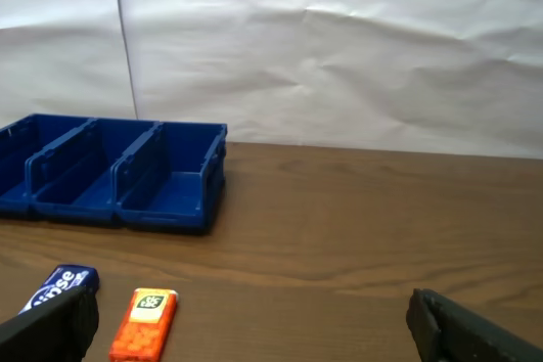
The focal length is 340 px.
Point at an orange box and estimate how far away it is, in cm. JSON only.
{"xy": [136, 351], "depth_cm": 24.6}
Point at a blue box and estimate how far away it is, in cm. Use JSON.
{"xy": [77, 168], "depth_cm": 43.4}
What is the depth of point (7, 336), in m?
0.06
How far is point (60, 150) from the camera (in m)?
0.40
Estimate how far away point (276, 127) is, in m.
0.59
